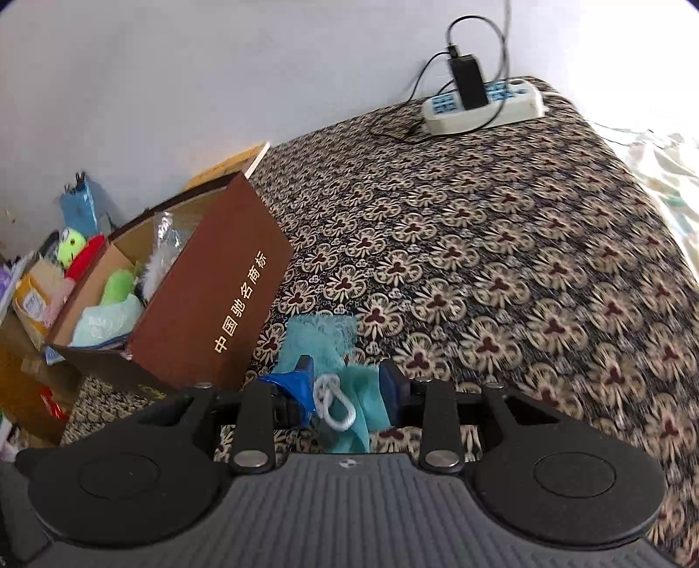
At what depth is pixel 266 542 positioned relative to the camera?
0.037 m

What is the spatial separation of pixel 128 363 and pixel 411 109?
1.793ft

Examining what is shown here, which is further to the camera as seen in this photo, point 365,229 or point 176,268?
point 365,229

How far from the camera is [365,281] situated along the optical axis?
28.2 centimetres

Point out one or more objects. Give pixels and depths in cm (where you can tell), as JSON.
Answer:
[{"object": "box", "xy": [210, 306], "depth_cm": 24.0}, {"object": "white power strip", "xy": [485, 105], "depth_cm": 34.1}, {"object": "pouf", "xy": [332, 349]}, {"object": "pale bedsheet", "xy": [668, 166]}]

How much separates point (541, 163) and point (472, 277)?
6.74 inches

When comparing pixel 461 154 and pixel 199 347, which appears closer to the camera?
pixel 199 347

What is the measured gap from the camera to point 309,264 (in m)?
0.331

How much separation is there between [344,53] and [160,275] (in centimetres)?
49.1

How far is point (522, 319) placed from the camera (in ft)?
0.648

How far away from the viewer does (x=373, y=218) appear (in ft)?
1.100

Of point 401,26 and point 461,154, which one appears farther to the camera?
point 401,26

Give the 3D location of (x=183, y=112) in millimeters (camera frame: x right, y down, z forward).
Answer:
(-385, -400, 610)

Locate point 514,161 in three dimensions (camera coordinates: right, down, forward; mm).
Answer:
(180, -134, 303)

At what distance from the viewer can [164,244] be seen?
0.962ft

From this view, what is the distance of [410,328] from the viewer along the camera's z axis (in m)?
0.233

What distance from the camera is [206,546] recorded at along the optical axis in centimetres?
3.4

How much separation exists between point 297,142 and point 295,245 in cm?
35.4
